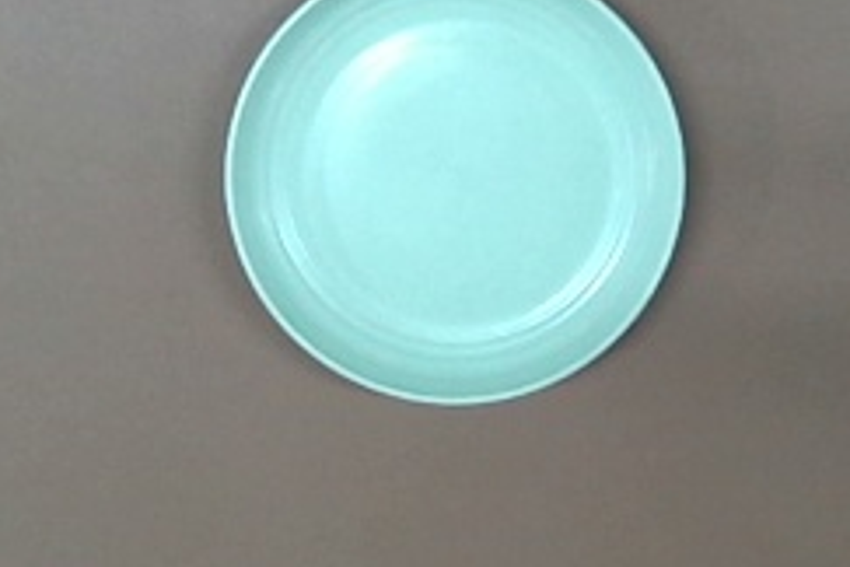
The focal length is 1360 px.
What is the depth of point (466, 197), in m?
0.611
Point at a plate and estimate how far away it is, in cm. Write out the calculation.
Pixel: (452, 155)
Opposite edges: (228, 209), (678, 144)
Size in pixels = √((678 - 228)² + (209 - 144)²) = 455 px
Real size ≈ 19.9 cm
Depth = focal length · real size / size in pixels = 1360 · 19.9 / 455 = 59.5 cm
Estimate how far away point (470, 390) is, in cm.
60.6
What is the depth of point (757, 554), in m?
0.631
